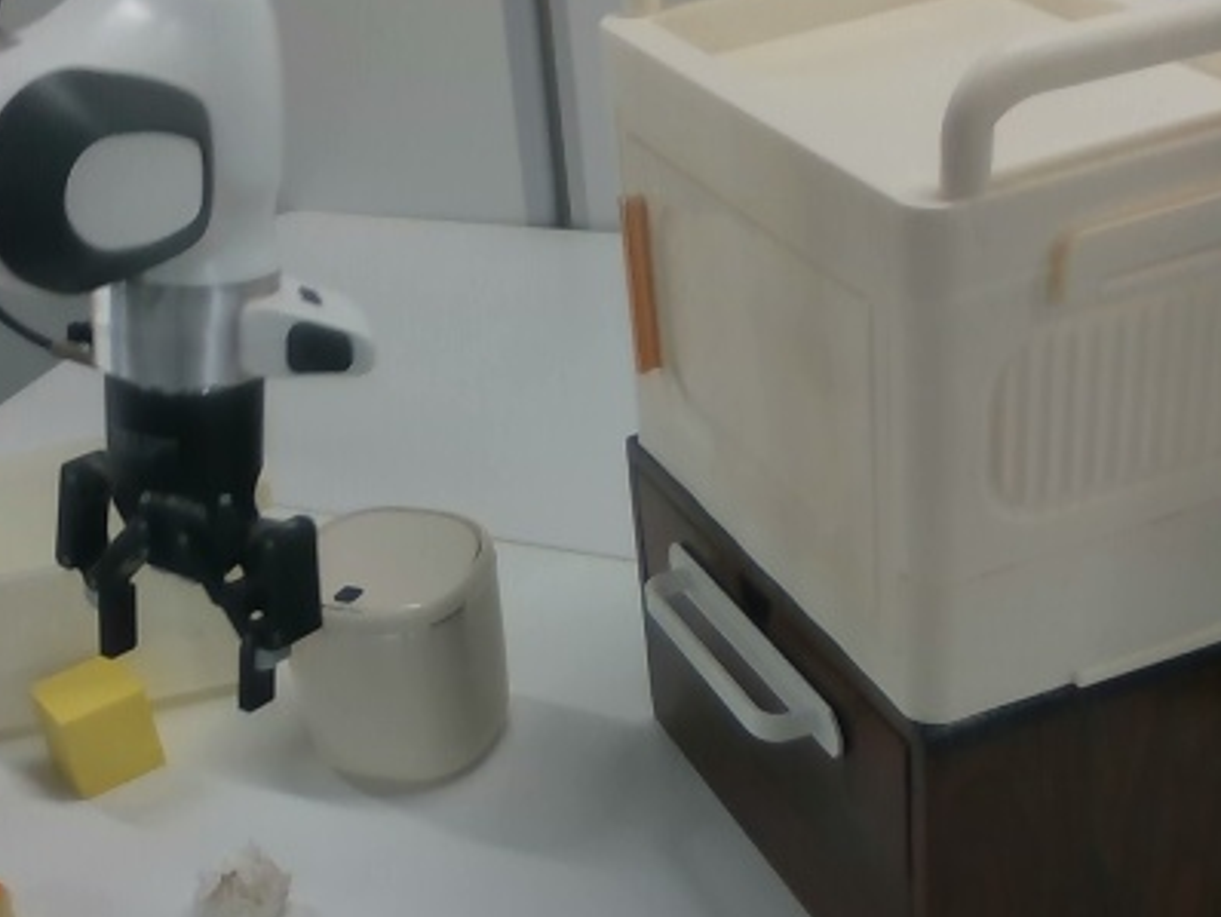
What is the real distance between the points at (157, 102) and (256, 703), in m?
0.302
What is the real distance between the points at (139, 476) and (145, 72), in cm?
19.1
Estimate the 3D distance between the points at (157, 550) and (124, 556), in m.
0.019
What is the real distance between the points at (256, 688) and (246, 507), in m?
0.091
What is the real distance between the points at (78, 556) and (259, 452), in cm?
12.2
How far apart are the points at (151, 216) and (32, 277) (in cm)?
5.5
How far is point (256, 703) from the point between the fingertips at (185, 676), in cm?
5.0
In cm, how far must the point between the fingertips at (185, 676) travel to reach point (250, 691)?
5.2
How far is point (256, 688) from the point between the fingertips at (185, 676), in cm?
5.3
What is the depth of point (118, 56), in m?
0.750
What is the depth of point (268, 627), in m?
0.892
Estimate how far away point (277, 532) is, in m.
0.871
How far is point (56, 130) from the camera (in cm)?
72.0
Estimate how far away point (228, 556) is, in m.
0.895
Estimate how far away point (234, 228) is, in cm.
82.2
